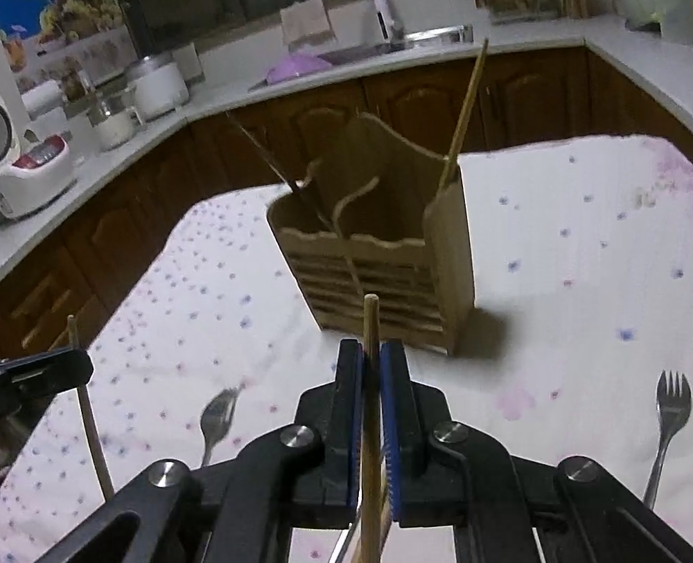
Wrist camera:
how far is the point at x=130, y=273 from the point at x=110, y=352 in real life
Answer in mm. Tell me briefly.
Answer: The estimated distance from the point at x=130, y=273 to the point at x=110, y=352 is 865 mm.
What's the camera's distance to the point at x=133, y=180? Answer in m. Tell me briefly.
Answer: In this image, the depth of the point at x=133, y=180 is roughly 1.252 m.
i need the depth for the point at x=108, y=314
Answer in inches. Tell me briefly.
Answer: Measured from the camera, the point at x=108, y=314 is 45.3 in away.
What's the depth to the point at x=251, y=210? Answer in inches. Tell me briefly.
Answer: The z-distance from the camera to the point at x=251, y=210 is 26.5 in.
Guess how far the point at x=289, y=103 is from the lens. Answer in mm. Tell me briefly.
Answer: From the viewpoint of this photo, the point at x=289, y=103 is 1330 mm away.
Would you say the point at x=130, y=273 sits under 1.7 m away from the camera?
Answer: yes
